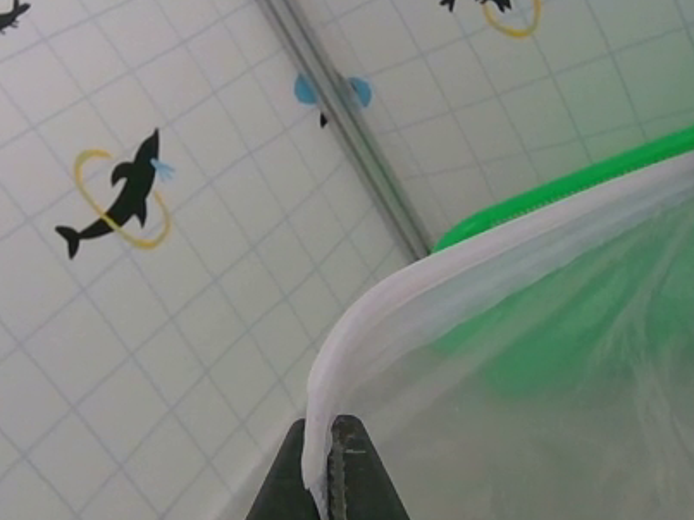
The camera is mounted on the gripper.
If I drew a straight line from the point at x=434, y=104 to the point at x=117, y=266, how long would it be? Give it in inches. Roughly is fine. 18 in
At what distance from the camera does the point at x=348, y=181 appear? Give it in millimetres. 973 mm
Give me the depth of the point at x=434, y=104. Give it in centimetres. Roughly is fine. 88 cm
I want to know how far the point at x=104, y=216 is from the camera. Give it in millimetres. 710 mm
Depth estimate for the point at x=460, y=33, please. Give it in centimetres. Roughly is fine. 80 cm
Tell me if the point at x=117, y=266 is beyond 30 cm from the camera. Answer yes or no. yes
